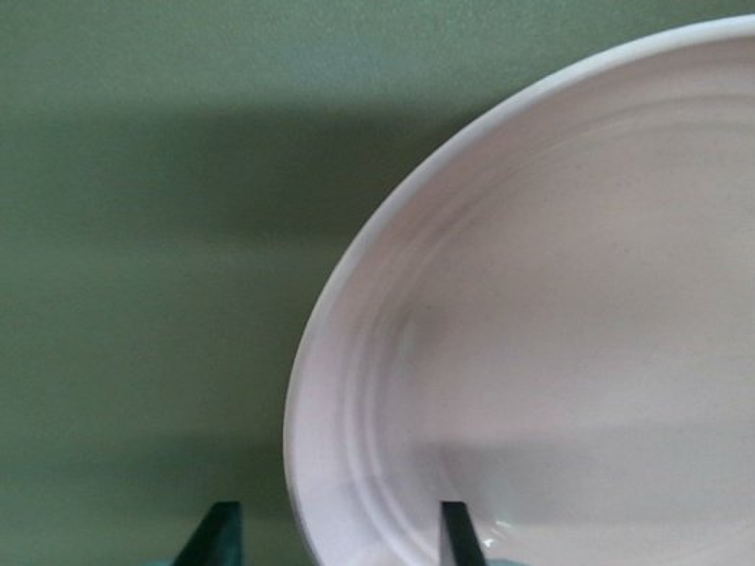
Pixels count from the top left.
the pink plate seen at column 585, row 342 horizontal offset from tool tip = 0.07 m to the right
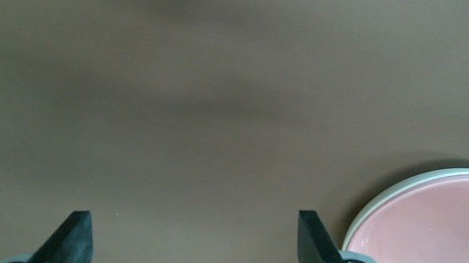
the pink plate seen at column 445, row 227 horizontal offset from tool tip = 0.24 m to the right
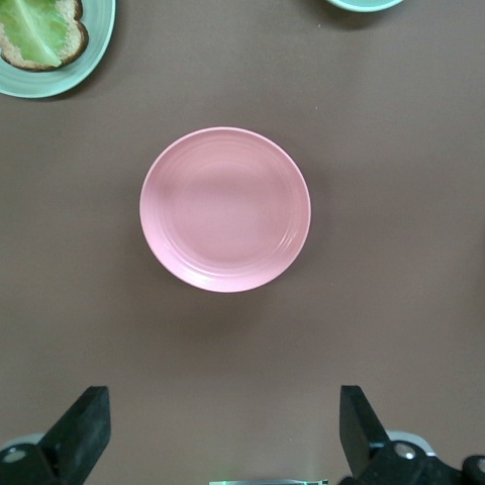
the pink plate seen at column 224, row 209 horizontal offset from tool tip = 0.02 m to the left
